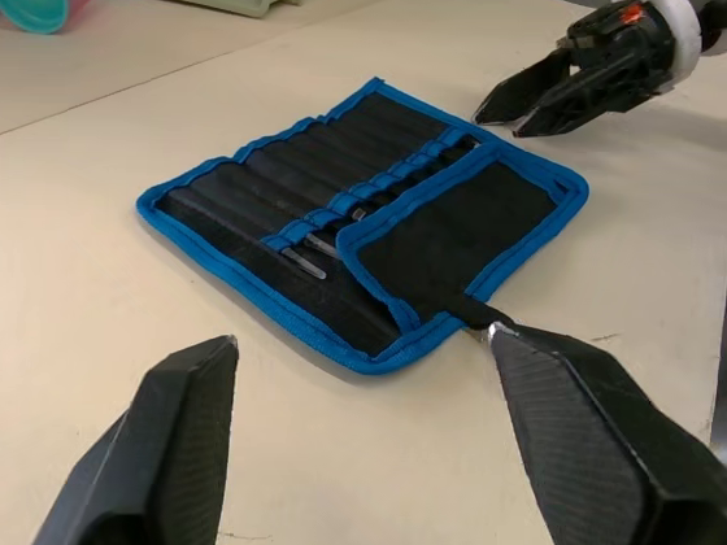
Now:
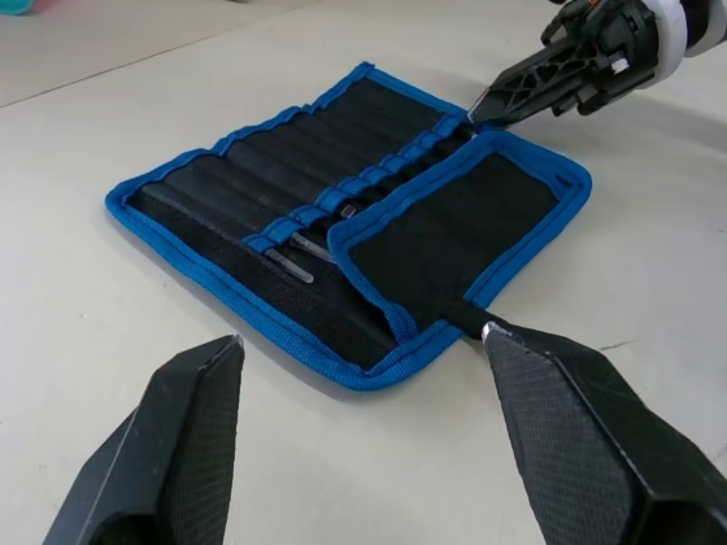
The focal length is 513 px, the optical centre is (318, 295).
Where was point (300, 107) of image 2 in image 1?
[314, 117]
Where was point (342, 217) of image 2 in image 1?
[353, 219]
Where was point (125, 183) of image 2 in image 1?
[153, 188]
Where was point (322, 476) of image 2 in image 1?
[333, 447]
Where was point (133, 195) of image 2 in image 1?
[160, 199]
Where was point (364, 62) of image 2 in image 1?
[374, 78]
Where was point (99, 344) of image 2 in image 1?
[132, 331]
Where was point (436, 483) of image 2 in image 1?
[436, 455]
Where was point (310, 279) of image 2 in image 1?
[323, 275]
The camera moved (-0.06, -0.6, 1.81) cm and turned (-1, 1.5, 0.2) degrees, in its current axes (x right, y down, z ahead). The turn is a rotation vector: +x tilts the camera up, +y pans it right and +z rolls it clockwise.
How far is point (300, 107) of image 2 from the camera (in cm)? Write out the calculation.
Same point in image 1: (314, 117)
Lens distortion: small
Without the rotation = (314, 117) rotated by (1, -1.5, -0.2) degrees = (300, 107)
Disparity in x = 300 - 300 = 0 px, too small to triangulate
Estimated depth ~ 30.8 cm
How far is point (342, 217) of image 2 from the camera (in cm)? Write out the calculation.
Same point in image 1: (353, 219)
Lens distortion: small
Without the rotation = (353, 219) rotated by (1, -1.5, -0.2) degrees = (339, 210)
Disparity in y = 210 - 217 = -7 px, too small to triangulate
Estimated depth ~ 23.1 cm
